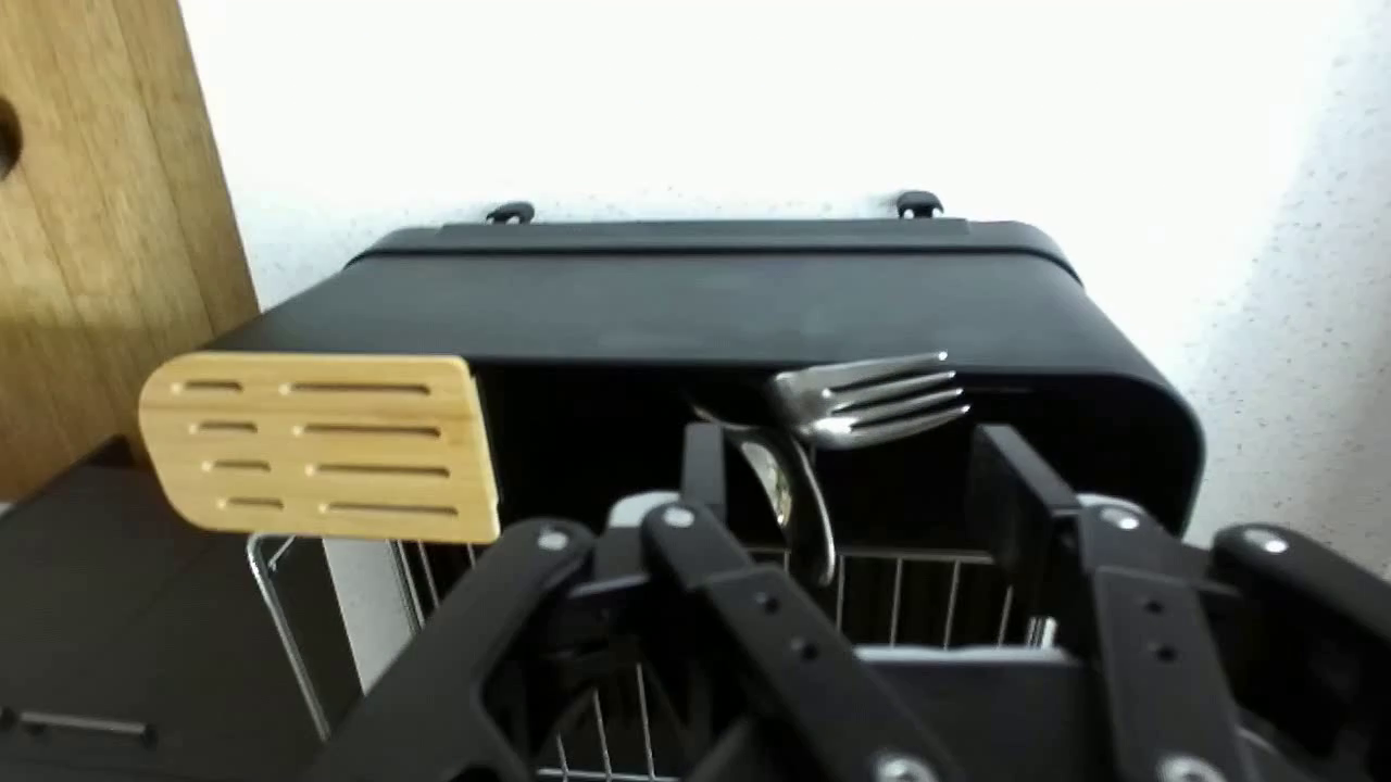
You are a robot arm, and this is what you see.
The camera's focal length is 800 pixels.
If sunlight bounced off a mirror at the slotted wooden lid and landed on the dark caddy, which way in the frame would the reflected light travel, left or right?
Right
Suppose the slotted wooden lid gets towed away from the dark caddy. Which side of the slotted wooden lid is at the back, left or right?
Right
